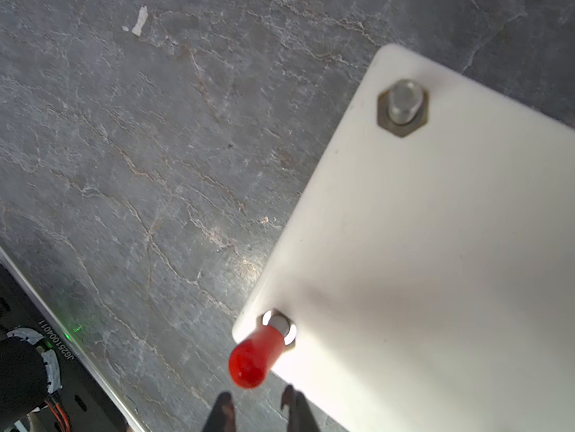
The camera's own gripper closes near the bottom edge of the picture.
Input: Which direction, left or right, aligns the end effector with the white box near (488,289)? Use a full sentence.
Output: To center on the white box near (488,289), the arm must translate right.
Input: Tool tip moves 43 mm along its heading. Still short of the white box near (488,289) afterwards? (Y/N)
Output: N
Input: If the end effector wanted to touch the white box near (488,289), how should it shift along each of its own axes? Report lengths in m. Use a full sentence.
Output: The fingertips will meet the white box near (488,289) after a gripper-frame move of 0.065 m to the right, 0.025 m up and 0.019 m forward.
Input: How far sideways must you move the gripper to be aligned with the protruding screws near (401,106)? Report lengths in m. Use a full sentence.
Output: Relative to the jaws, the side-to-side position of the protruding screws near (401,106) is 0.040 m to the right.
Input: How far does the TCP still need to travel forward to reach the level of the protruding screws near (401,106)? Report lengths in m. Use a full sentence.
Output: Looking down the gripper's axis, the fingertips are behind the protruding screws near (401,106) by 0.040 m.
